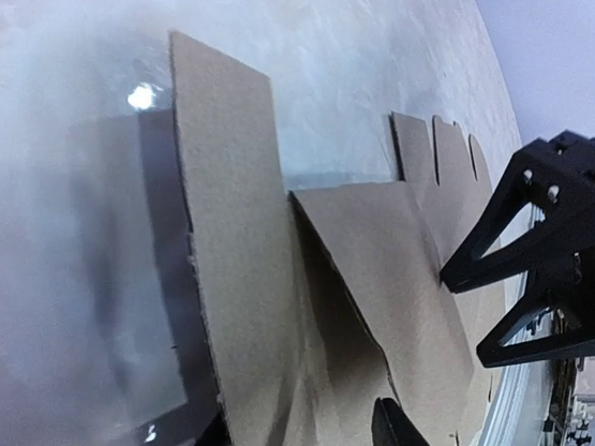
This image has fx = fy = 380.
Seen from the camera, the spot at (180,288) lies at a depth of 9.6 cm.
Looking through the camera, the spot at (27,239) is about 6.8 cm away.
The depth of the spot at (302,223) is 12.6 cm.
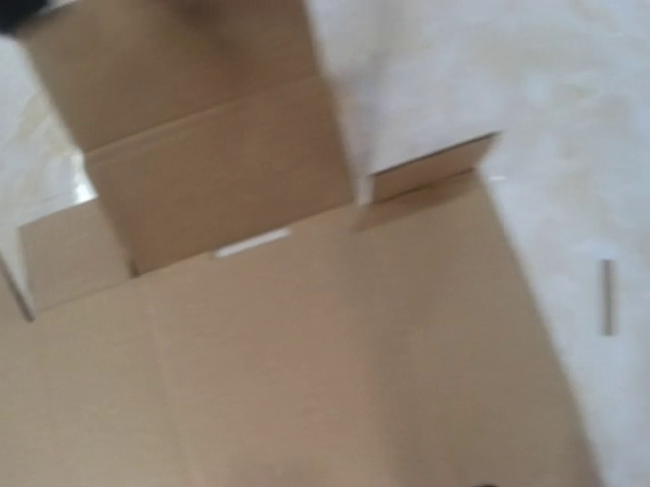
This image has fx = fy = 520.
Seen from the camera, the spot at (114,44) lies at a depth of 14.5 cm.
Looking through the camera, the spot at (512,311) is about 18.8 cm away.
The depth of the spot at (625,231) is 19.4 cm.
